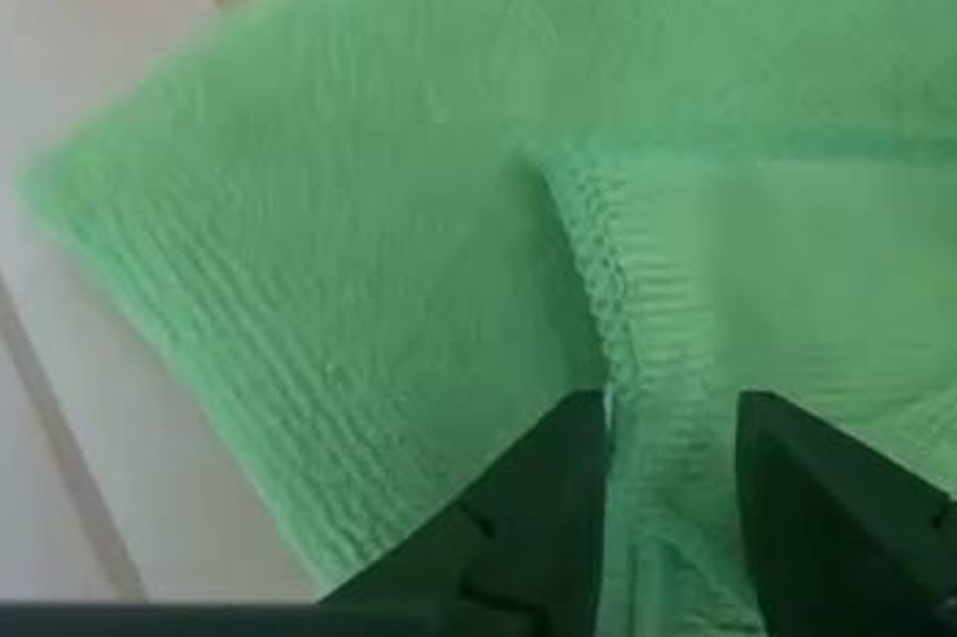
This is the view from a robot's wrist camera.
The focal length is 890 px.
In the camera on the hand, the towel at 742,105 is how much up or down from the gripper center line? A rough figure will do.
Up: 33 millimetres.

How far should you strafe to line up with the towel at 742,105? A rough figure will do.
Right: 12 millimetres.

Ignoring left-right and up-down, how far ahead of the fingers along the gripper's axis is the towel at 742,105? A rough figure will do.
Approx. 32 millimetres.

